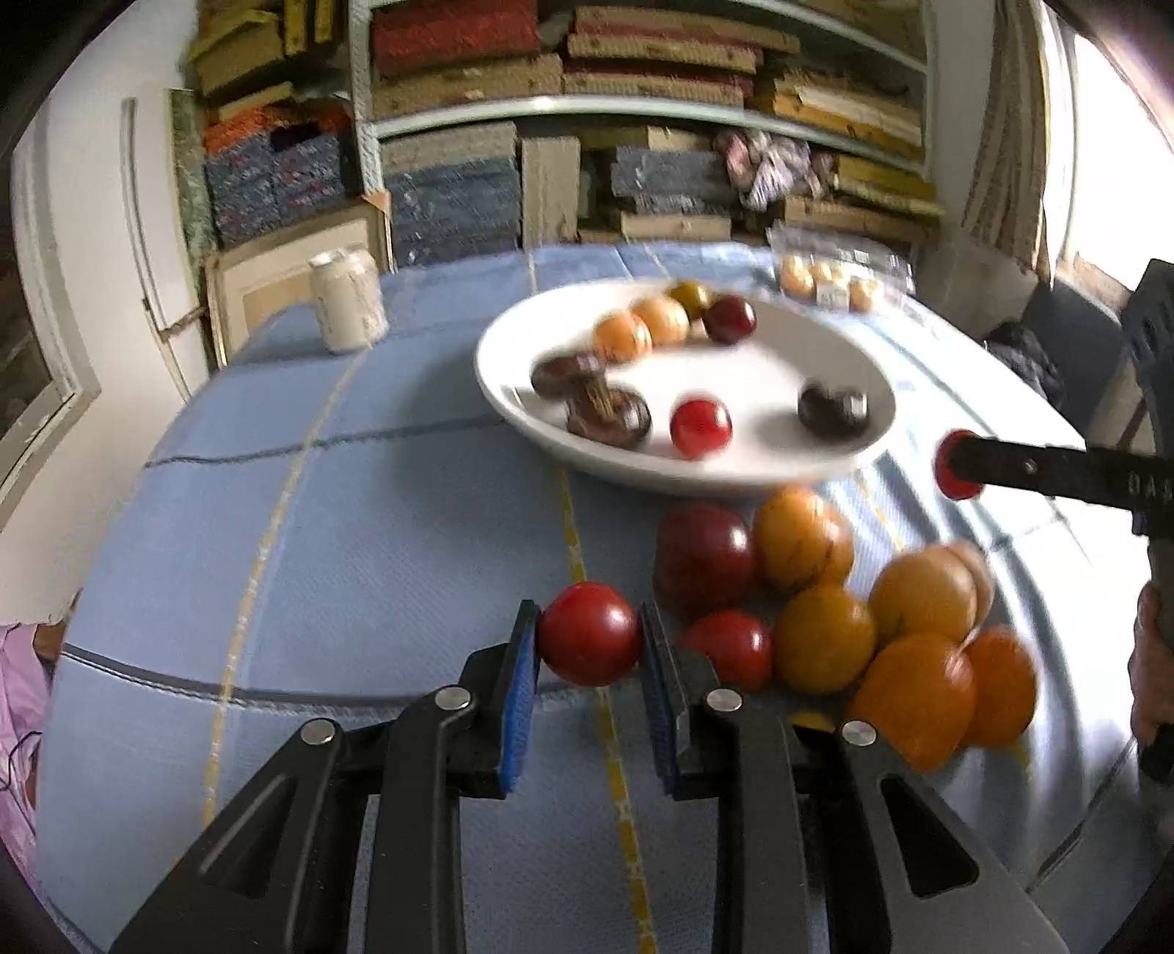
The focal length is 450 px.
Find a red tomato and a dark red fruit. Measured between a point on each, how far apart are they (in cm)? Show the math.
Red tomato: pixel (588, 634), depth ≈ 10.5 cm
Dark red fruit: pixel (703, 571), depth ≈ 14.4 cm
Gap across the image ≈ 3.9 cm
Depth gap = 14.4 - 10.5 = 3.9 cm
Distance = √(gap across the image² + depth gap²) = √(3.9² + 3.9²) = 5.5 cm
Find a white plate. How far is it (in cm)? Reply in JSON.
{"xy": [760, 376], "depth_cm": 28.2}
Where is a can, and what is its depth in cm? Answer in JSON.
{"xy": [344, 276], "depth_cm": 30.2}
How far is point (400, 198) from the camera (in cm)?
100.0
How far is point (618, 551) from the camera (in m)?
0.187
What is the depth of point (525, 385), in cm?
25.8
